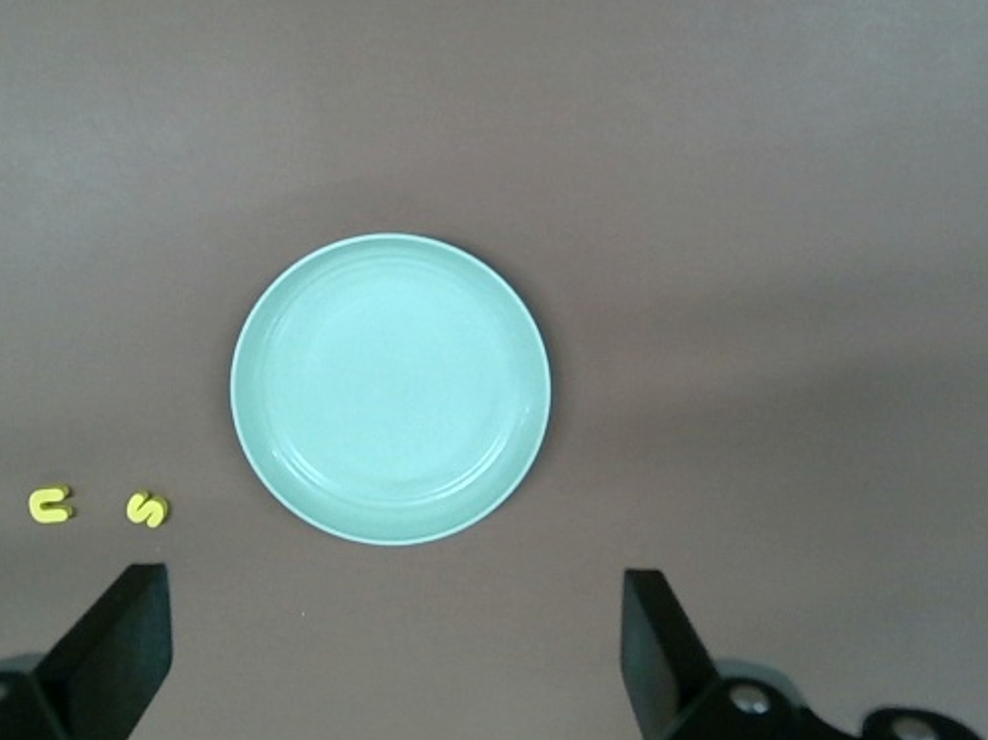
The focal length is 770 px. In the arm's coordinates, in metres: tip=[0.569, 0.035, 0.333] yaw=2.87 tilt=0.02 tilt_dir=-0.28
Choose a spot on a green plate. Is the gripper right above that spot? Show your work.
Green plate: at (388, 388)
Spot straight below the gripper: (441, 338)
Gap right in the image ≈ -0.035 m
Gap up in the image ≈ -0.032 m
Image right, in the arm's axes = (cos(yaw), sin(yaw)) = (cos(2.87), sin(2.87)) = (-0.963, 0.268)
Image up, in the arm's axes = (-sin(yaw), cos(yaw)) = (-0.268, -0.963)
Move = gap right * image right + gap up * image up = -0.035 * (-0.963, 0.268) + (-0.032) * (-0.268, -0.963) = (0.042, 0.021) m
Target = tip + move = (0.569, 0.035) + (0.042, 0.021) = (0.611, 0.056) m
Length of the move = sqrt(0.042^2 + 0.021^2) = 0.047 m
Lined up (within 0.02 m)? 0.047 >= 0.02, so no
